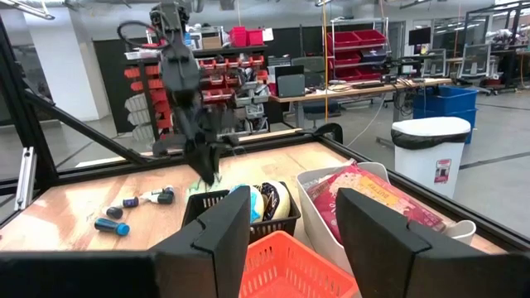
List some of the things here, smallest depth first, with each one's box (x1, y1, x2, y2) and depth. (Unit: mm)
1. white plastic bin: [297, 162, 388, 276]; 286 mm
2. orange plastic basket: [239, 231, 359, 298]; 297 mm
3. red bag: [307, 165, 446, 243]; 366 mm
4. black plastic basket: [182, 182, 301, 243]; 410 mm
5. blue screwdriver: [94, 218, 130, 236]; 431 mm
6. white trash can: [391, 117, 470, 198]; 1589 mm
7. red storage bin: [229, 26, 248, 47]; 2156 mm
8. cardboard box: [202, 36, 222, 50]; 2159 mm
9. red storage bin: [247, 29, 263, 46]; 2174 mm
10. black office chair: [292, 56, 340, 128]; 2604 mm
11. blue plastic bin: [413, 86, 478, 116]; 2614 mm
12. blue plastic bin: [413, 108, 478, 144]; 2733 mm
13. black monitor: [408, 27, 431, 46]; 4296 mm
14. red storage bin: [335, 69, 361, 82]; 4545 mm
15. red storage bin: [327, 31, 360, 51]; 4632 mm
16. red storage bin: [329, 51, 361, 69]; 4677 mm
17. red storage bin: [353, 30, 386, 46]; 4691 mm

